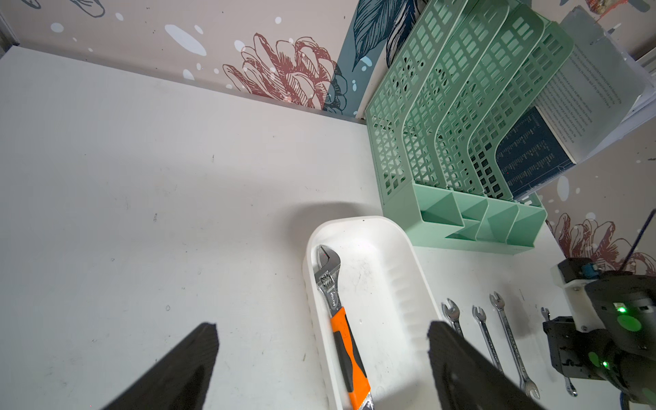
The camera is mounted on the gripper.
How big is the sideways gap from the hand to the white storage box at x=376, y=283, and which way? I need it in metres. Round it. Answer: right 0.08 m
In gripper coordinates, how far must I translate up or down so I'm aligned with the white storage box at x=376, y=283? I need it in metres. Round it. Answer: down 0.19 m
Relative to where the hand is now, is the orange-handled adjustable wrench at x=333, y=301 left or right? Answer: right
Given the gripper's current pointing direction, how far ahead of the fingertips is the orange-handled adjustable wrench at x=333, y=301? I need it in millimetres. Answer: 165 mm
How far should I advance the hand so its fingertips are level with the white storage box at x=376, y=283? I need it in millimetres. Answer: 207 mm
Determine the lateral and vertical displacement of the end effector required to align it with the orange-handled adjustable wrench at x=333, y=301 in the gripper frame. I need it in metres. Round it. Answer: right 0.01 m, down 0.18 m
